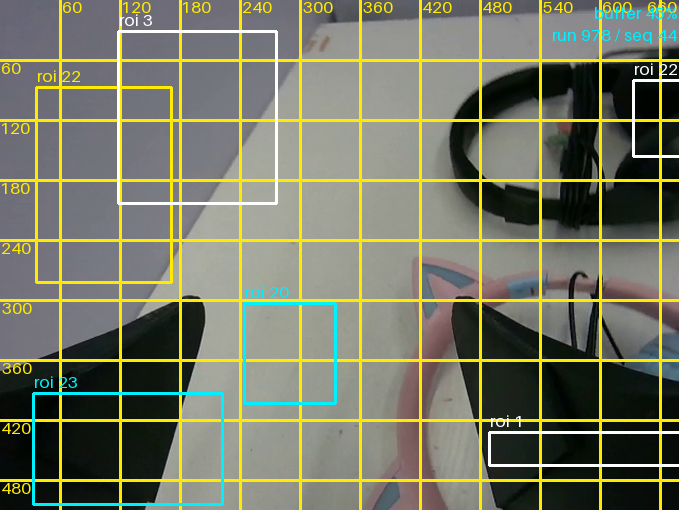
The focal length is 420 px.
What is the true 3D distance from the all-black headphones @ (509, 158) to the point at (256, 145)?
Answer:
259 mm
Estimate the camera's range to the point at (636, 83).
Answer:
291 mm
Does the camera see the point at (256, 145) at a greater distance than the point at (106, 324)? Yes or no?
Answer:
yes
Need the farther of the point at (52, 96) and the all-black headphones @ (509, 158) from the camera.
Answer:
the all-black headphones @ (509, 158)
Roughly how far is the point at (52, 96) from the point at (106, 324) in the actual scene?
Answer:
175 mm
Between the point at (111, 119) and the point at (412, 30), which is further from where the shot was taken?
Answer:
the point at (412, 30)
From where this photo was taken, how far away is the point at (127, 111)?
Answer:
325 mm
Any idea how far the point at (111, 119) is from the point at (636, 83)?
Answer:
387 mm
